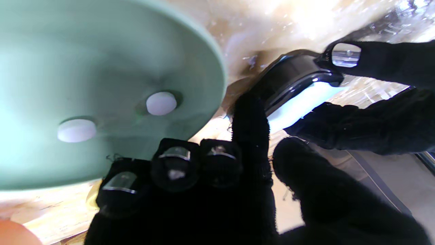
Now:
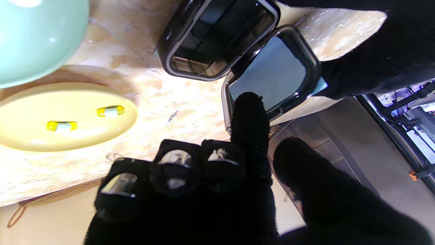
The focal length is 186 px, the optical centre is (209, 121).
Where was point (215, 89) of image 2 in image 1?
hidden
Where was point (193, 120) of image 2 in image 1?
hidden
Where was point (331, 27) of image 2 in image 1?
hidden
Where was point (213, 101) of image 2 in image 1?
hidden
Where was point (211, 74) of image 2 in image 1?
hidden
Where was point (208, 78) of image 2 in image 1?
hidden
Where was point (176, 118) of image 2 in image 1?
hidden
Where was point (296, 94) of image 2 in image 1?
moved
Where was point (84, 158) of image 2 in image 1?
hidden
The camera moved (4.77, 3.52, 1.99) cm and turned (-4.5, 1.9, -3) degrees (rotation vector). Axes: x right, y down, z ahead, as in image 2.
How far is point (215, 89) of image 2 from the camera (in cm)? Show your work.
Match in image 1: hidden, so can't triangulate
Depth by eye ~ 23.0 cm
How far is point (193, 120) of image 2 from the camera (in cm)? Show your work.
Match in image 1: hidden, so can't triangulate
Depth by eye ~ 30.5 cm
